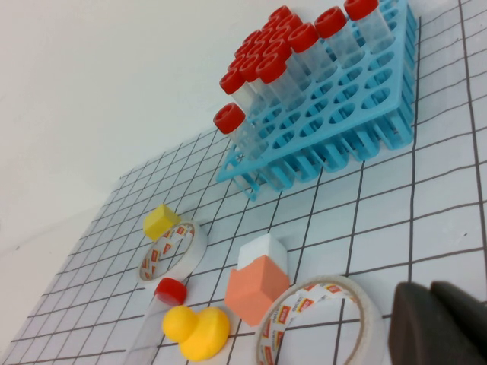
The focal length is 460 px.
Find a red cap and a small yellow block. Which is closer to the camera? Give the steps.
Red cap: at (230, 115), depth ≈ 43.0 cm
Small yellow block: at (161, 218), depth ≈ 55.9 cm
Depths: 43.0 < 55.9
Closer to the camera: red cap
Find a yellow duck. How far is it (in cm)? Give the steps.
Location: (200, 334)
Edges: (164, 332), (228, 335)
Span in pixels = √((228 - 164)² + (335 - 332)²) = 64 px
True span ≈ 5.2 cm
Depth = focal length × true span / span in pixels = 460 × 5.2 / 64 = 37.4 cm
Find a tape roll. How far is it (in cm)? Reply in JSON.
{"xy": [179, 239], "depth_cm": 55.9}
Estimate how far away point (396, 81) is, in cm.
37.7
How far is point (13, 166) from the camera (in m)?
1.007
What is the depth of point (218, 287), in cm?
43.4
